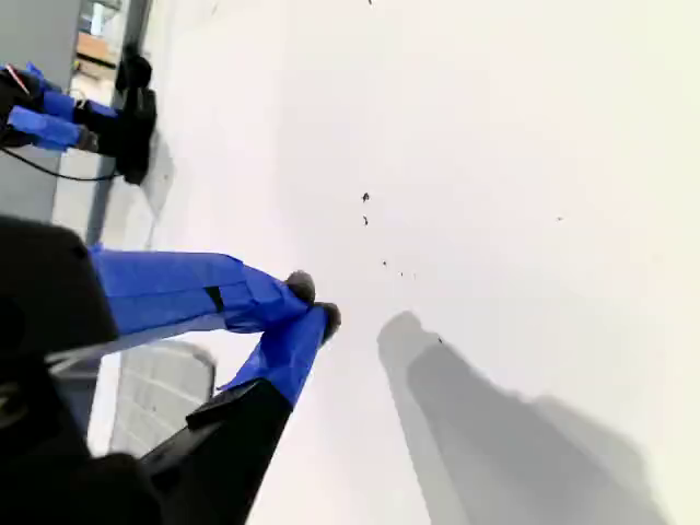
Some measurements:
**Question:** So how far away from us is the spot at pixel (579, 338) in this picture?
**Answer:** 10.2 centimeters.

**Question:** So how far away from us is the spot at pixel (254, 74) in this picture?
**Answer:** 29.4 centimeters.

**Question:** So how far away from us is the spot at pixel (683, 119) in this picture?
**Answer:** 9.1 centimeters.

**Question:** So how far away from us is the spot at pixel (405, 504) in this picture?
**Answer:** 13.8 centimeters.

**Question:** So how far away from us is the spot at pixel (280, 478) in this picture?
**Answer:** 20.0 centimeters.

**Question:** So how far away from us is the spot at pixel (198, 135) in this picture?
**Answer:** 38.5 centimeters.

